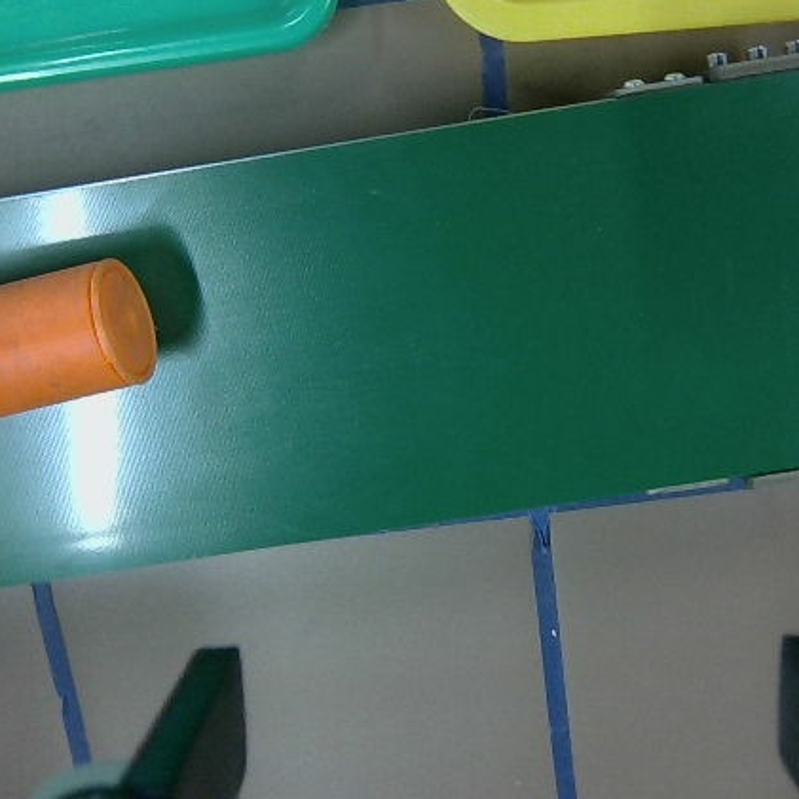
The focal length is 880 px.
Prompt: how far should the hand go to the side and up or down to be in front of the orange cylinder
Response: left by 14.2 cm, up by 4.8 cm

